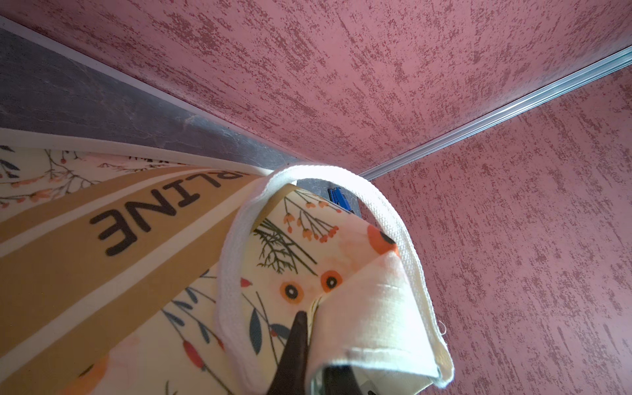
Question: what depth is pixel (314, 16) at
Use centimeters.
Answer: 32.1 centimeters.

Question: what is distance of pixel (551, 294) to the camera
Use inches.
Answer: Its depth is about 24.8 inches.

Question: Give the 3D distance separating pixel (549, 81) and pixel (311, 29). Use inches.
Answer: About 29.4 inches apart.

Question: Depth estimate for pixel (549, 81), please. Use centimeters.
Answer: Maybe 63.6 centimeters.

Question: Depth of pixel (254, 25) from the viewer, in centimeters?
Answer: 31.6 centimeters.

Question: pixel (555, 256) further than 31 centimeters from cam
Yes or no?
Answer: yes

